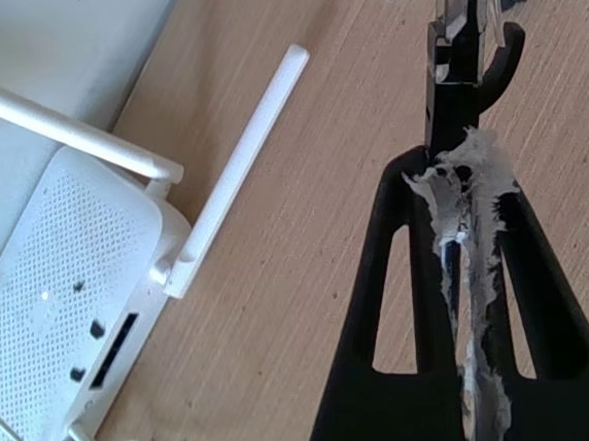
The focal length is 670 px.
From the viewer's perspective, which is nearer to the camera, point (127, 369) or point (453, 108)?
point (453, 108)

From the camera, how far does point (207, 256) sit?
0.447 meters

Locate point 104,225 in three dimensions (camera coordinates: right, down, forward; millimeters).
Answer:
(-123, 3, 460)

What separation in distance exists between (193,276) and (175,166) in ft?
0.247

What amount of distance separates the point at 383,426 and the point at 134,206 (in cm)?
38.6

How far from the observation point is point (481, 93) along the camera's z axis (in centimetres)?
11.0

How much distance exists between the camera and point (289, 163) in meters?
0.422

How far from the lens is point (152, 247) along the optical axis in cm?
43.5

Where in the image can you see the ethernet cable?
(457, 44)

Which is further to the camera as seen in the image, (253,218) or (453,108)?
(253,218)

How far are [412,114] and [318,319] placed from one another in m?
0.131

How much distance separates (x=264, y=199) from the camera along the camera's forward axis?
1.405 ft

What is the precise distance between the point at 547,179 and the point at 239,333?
208 millimetres

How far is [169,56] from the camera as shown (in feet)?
1.630

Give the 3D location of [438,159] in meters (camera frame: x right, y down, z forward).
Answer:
(0.024, -0.010, 0.111)

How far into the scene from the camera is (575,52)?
0.332 metres

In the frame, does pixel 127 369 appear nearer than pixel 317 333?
No

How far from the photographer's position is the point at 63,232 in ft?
1.570
